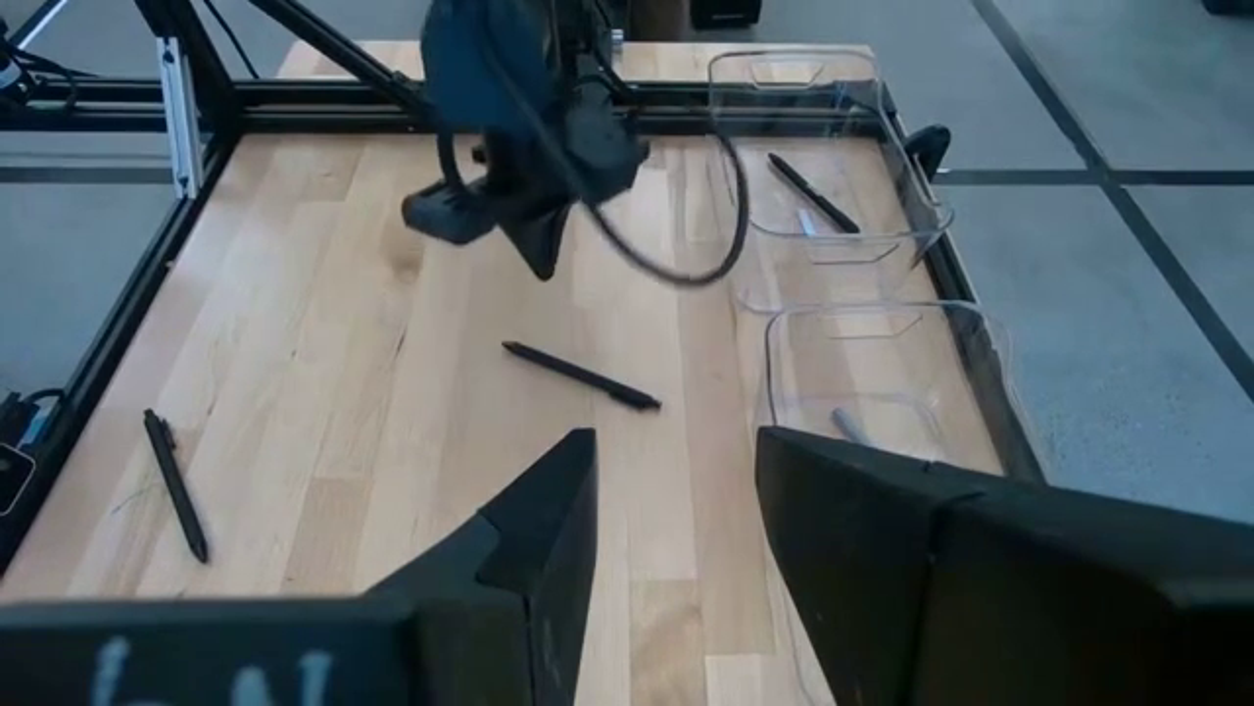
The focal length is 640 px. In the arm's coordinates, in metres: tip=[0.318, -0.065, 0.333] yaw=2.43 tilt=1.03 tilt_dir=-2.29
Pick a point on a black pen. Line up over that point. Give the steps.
Black pen: pixel (629, 395)
Spot straight below the gripper: below the picture
Gap right in the picture ≈ -0.003 m
Gap up in the picture ≈ 0.235 m
Picture right, in the arm's axes = (cos(yaw), sin(yaw)) = (cos(2.43), sin(2.43)) = (-0.757, 0.653)
Picture up, in the arm's axes = (-sin(yaw), cos(yaw)) = (-0.653, -0.757)
Move = gap right × picture right + gap up × picture up = -0.003 × (-0.757, 0.653) + 0.235 × (-0.653, -0.757) = (-0.151, -0.180) m
Target = tip + move = (0.318, -0.065) + (-0.151, -0.180) = (0.167, -0.245) m
Length of the move = √((-0.151)² + (-0.180)²) = 0.235 m
Lined up already (within 0.02 m)? 0.235 ≥ 0.02, so no
